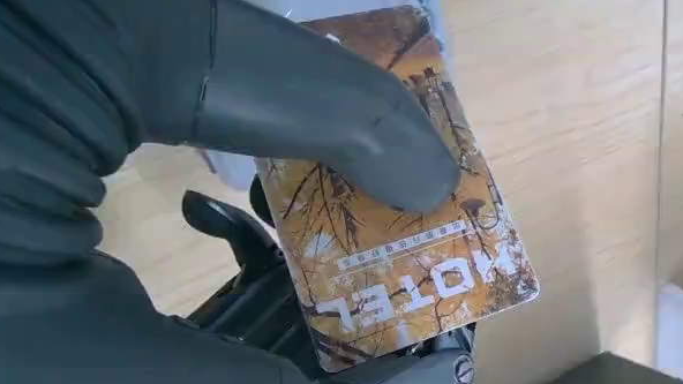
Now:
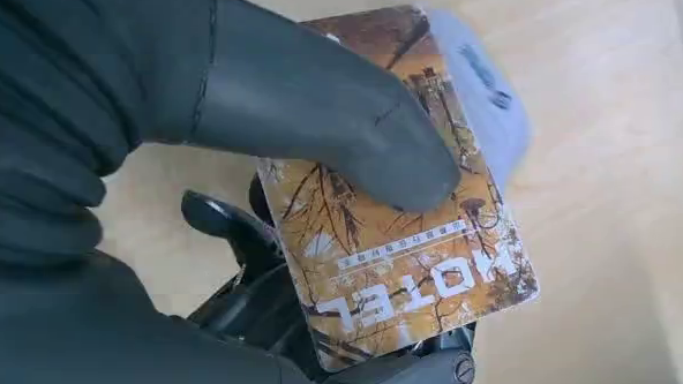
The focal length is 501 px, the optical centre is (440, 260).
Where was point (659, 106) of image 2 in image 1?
[622, 62]
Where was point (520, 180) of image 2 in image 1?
hidden
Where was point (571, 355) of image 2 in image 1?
hidden
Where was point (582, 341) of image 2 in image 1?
hidden
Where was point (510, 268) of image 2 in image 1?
moved
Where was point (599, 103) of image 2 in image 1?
[556, 50]
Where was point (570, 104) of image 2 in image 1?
[524, 47]
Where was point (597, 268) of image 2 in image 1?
[530, 214]
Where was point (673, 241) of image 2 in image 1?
[614, 199]
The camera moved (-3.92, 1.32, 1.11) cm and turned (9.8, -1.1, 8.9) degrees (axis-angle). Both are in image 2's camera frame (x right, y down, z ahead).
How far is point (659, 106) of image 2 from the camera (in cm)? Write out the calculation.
Match in image 1: (622, 62)
Lens distortion: small
With the camera's turn undone = (622, 62) rotated by (-9.8, 1.1, -8.9) degrees = (598, 130)
Disparity in x = 598 - 659 = -61 px
Pixels from centre = 598 - 440 = 158 px
Depth = (focal length · move right - pixels from centre · move ahead) / disparity = (501 · (-3.92) - 158 · 1.11) / (-61) = (-1963.92 - 175.38) / (-61) = -2139.3 / (-61) = 35.1 cm
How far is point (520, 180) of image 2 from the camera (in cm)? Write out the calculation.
Match in image 1: hidden, so can't triangulate
Depth by eye ≈ 29.4 cm
